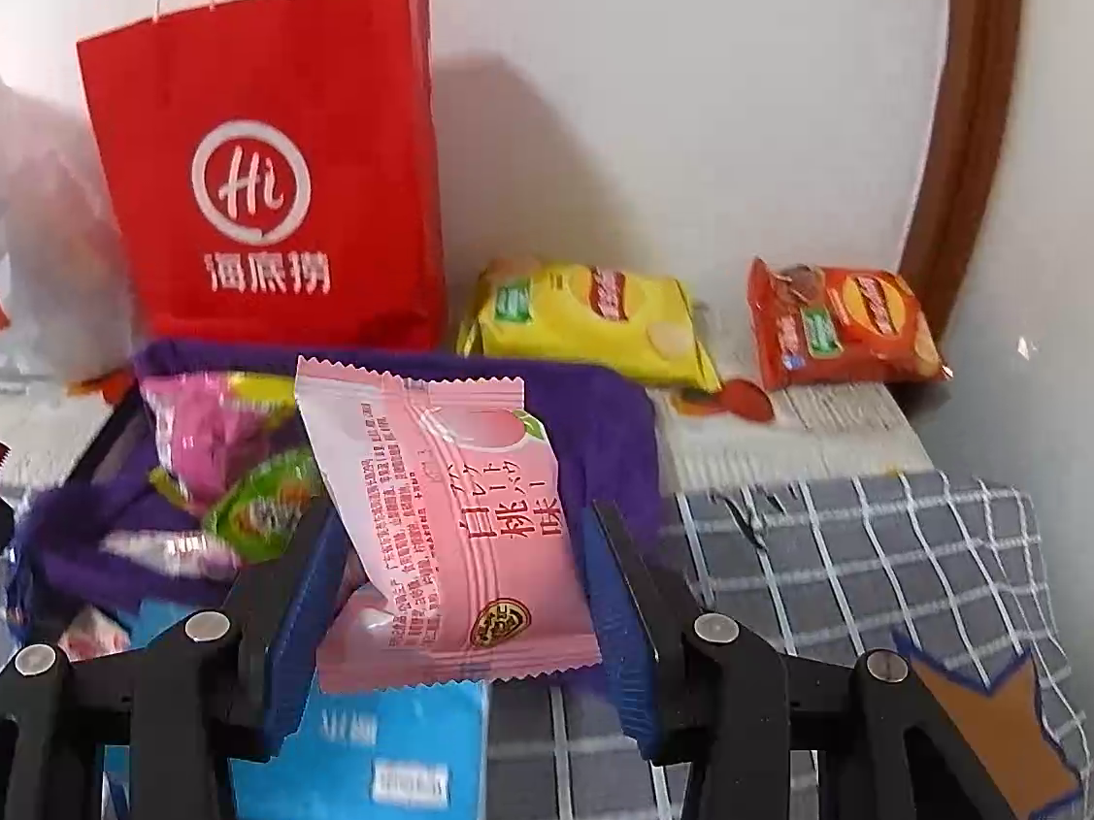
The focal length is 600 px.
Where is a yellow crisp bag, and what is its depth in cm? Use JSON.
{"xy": [620, 319], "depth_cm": 42.5}
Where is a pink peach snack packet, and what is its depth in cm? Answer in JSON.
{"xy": [442, 477], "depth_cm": 10.8}
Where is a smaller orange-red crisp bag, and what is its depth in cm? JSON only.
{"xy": [825, 324], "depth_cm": 41.7}
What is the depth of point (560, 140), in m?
0.457
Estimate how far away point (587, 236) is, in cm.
50.0
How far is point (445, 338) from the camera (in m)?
0.460
